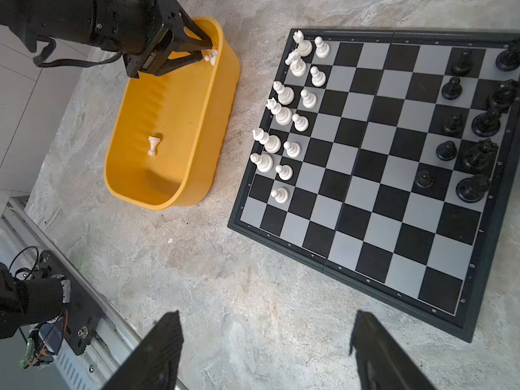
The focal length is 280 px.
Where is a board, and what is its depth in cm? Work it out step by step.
Position in the image: (368, 211)
Edges: (348, 285), (416, 29)
Apparent size = sqrt((416 - 348)^2 + (285 - 29)^2) = 265 px
Actual size: about 25.1 cm
Depth = focal length * actual size / apparent size = 280 * 25.1 / 265 = 26.5 cm
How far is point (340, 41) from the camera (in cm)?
32.5
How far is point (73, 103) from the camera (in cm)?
60.7
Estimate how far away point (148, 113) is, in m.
0.452
